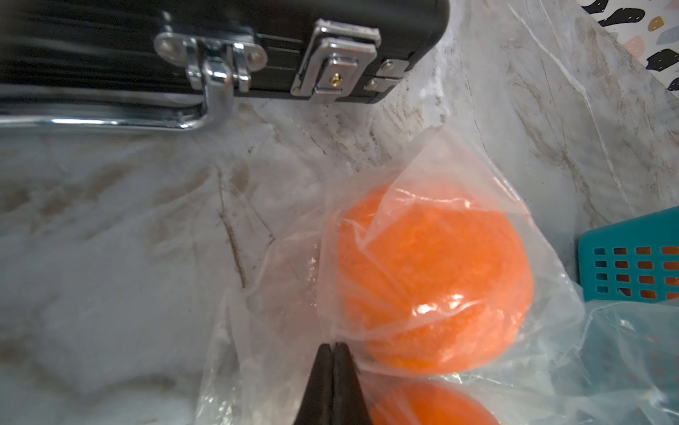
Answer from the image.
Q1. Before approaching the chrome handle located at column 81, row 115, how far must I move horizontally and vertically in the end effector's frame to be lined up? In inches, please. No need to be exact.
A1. Move the gripper 4 in to the left and 3 in up.

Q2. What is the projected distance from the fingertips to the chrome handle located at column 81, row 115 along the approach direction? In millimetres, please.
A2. Something like 34 mm.

